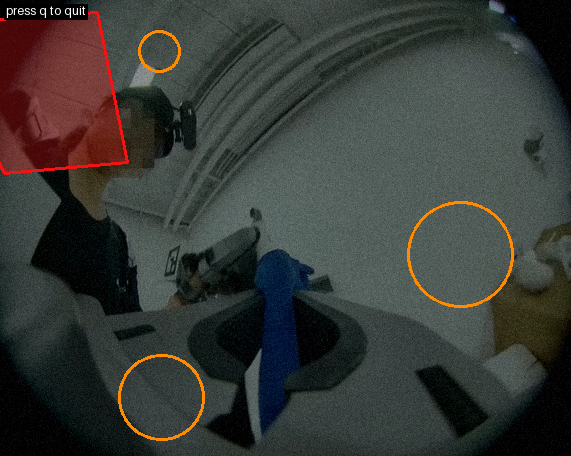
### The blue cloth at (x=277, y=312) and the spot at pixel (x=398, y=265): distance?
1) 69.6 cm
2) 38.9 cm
1) 69.6 cm

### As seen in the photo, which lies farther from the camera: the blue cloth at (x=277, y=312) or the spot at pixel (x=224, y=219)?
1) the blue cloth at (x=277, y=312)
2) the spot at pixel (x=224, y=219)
2) the spot at pixel (x=224, y=219)

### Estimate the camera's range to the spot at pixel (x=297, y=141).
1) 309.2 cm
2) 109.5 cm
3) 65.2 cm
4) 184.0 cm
2) 109.5 cm

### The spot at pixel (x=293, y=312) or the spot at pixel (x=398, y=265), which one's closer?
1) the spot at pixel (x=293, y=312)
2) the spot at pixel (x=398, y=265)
1) the spot at pixel (x=293, y=312)

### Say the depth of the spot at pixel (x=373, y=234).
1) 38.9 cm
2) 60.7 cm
2) 60.7 cm

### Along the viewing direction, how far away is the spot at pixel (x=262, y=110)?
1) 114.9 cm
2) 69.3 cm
1) 114.9 cm

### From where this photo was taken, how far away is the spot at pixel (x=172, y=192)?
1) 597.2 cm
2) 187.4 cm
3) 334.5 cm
2) 187.4 cm

